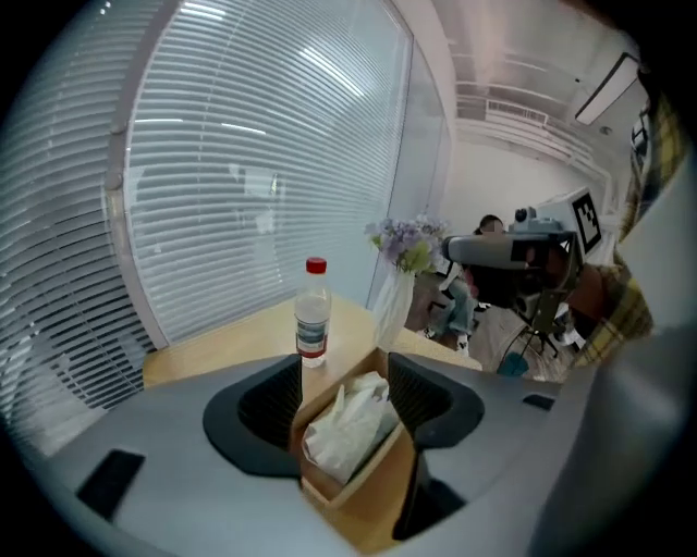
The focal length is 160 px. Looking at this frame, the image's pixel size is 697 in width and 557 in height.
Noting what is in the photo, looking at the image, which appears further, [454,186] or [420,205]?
[454,186]

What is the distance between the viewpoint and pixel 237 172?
0.29 metres

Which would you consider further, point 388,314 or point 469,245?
point 388,314

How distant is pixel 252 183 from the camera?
324 mm

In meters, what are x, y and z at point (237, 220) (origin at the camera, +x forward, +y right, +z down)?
(0.332, -0.261, -0.136)

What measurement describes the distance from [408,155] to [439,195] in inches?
62.35

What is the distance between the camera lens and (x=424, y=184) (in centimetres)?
131.1

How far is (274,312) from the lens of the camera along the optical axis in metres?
0.46

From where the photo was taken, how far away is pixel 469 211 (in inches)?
88.20

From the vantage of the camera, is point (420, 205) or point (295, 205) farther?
point (420, 205)

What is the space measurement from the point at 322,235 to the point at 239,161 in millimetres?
354

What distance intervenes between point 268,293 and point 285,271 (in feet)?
0.29

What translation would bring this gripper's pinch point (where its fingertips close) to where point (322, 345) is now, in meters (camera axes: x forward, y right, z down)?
(0.183, -0.057, 0.074)

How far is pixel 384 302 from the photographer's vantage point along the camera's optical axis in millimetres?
323

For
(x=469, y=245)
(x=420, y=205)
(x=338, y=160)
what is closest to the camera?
(x=469, y=245)

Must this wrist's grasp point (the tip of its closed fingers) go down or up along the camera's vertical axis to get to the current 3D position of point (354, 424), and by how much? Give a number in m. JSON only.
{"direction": "down", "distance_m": 0.126}

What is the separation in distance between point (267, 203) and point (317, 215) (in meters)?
0.18

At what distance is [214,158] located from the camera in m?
0.23

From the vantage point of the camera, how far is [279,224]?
1.412 ft

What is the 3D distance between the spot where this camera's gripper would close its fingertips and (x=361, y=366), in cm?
17.5

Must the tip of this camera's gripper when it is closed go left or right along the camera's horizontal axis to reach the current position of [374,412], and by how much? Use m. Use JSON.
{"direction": "right", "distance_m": 0.025}

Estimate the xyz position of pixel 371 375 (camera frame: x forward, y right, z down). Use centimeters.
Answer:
(23.3, 3.6, 15.4)

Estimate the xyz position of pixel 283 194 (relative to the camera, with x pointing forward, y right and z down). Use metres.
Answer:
(0.403, -0.178, -0.229)

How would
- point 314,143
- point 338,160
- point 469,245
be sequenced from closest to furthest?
point 469,245
point 314,143
point 338,160

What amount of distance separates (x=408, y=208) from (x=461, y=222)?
1.87 meters

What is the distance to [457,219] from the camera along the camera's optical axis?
236.0cm

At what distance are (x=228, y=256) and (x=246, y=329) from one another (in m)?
0.19
